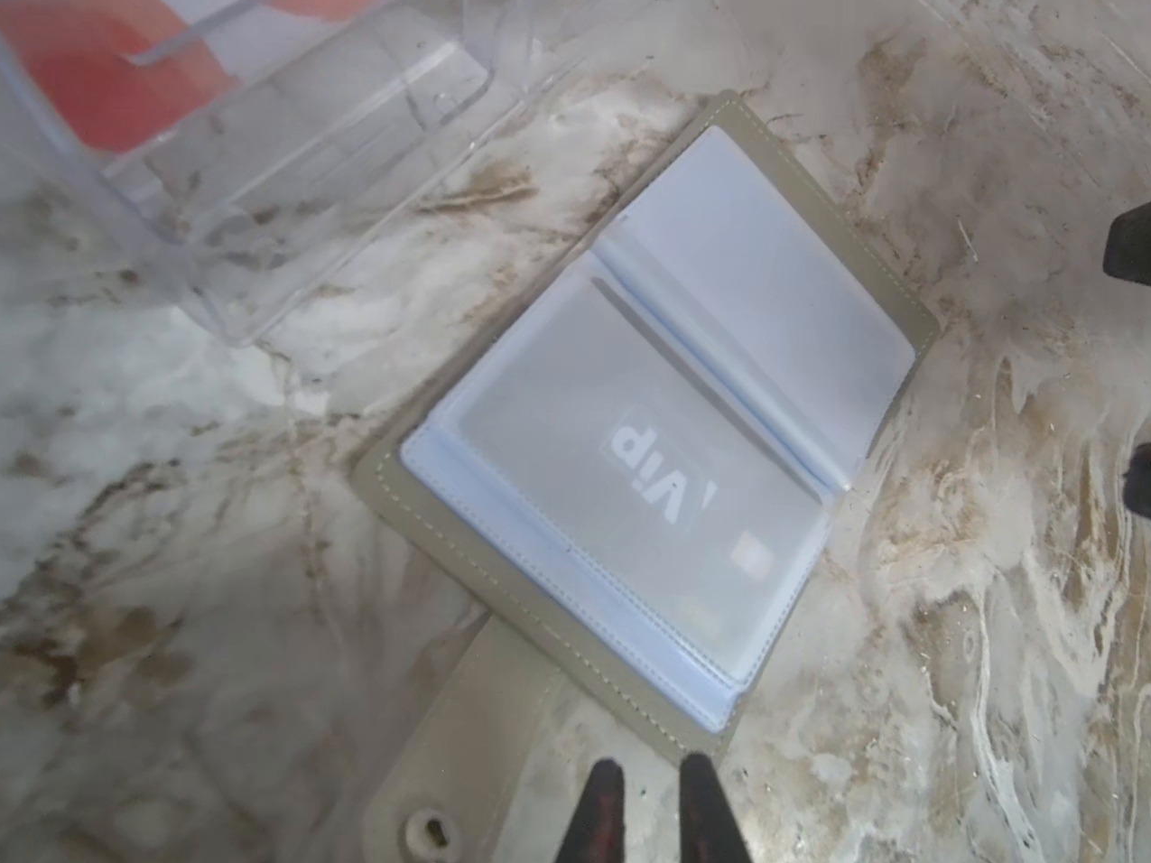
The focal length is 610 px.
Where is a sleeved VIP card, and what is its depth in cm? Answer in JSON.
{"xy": [638, 482], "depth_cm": 15.5}
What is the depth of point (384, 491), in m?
0.131
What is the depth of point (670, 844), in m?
0.137
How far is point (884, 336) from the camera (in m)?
0.209
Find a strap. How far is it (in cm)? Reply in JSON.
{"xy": [452, 772], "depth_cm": 12.3}
